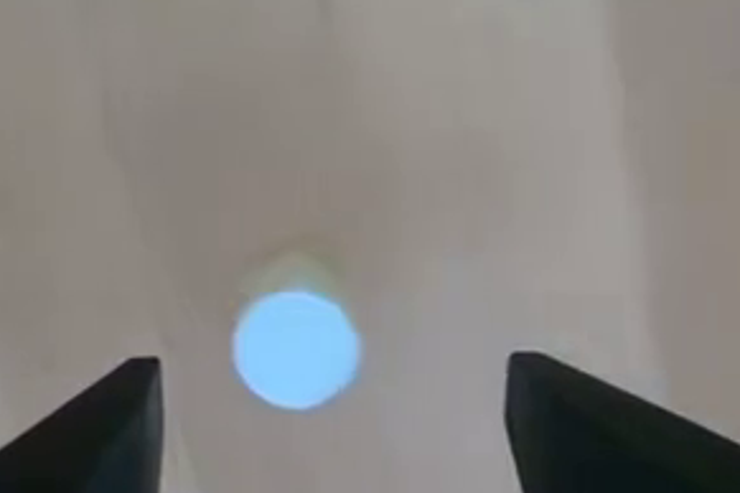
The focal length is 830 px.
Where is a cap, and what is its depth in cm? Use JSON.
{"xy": [298, 349], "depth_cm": 17.8}
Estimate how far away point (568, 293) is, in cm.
23.3
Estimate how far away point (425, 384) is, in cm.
24.0
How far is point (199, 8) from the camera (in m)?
0.225
